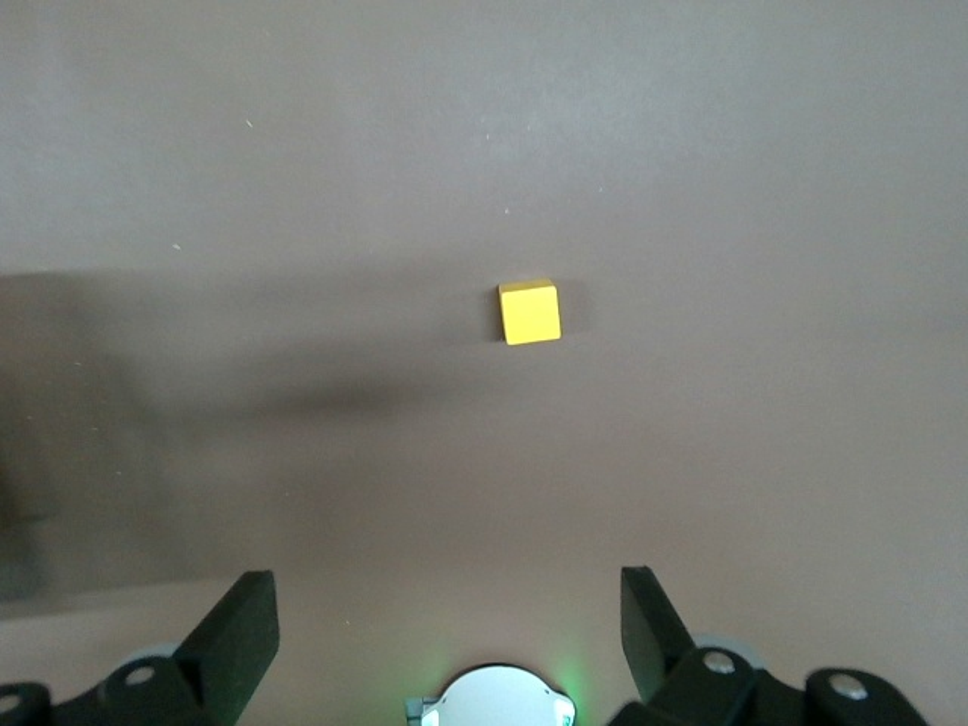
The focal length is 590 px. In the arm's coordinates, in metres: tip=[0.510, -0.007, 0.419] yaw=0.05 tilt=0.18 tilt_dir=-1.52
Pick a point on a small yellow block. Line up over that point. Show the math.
Small yellow block: pixel (530, 303)
Spot straight below the gripper: (471, 299)
Gap right in the picture ≈ 0.054 m
Gap up in the picture ≈ 0.002 m
Picture right, in the arm's axes = (cos(yaw), sin(yaw)) = (cos(0.05), sin(0.05)) = (0.999, 0.050)
Picture up, in the arm's axes = (-sin(yaw), cos(yaw)) = (-0.050, 0.999)
Move = gap right · picture right + gap up · picture up = 0.054 · (0.999, 0.050) + 0.002 · (-0.050, 0.999) = (0.054, 0.005) m
New position = tip + move = (0.510, -0.007) + (0.054, 0.005) = (0.564, -0.002) m
Distance to move = √(0.054² + 0.005²) = 0.054 m
Lined up already (within 0.02 m)? 0.054 ≥ 0.02, so no
